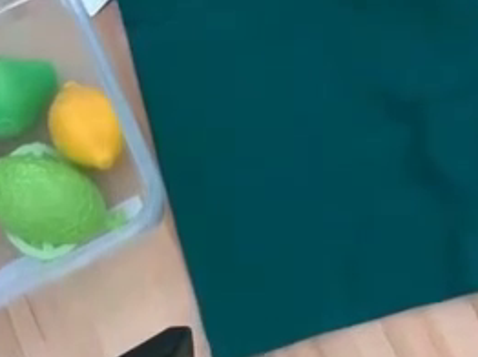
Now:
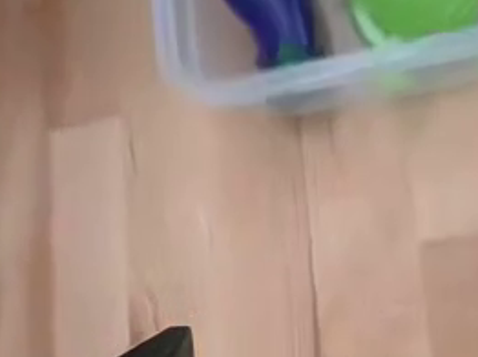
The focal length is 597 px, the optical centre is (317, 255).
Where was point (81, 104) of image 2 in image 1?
out of view
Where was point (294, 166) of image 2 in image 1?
[12, 345]
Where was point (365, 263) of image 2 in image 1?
out of view
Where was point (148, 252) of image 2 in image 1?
out of view
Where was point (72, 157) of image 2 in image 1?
out of view
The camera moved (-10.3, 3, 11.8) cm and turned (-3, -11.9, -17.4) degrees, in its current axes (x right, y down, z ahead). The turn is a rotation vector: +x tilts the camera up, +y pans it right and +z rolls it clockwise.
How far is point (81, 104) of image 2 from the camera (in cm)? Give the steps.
Match in image 1: out of view, so can't triangulate
Depth ≈ 30.7 cm
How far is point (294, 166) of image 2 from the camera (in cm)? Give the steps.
Match in image 1: (12, 345)
Lens distortion: small
Corrected for the turn = (12, 345) rotated by (3, 11.9, 17.4) degrees = (147, 238)
Parallax in x = 147 - 294 = -147 px
Pixels from centre = 147 - 317 = -170 px
Depth = (focal length · move right - pixels from centre · move ahead) / parallax = (597 · (-10.3) - (-170) · 11.8) / (-147) = (-6149.1 - (-2006)) / (-147) = -4143.1 / (-147) = 28.2 cm
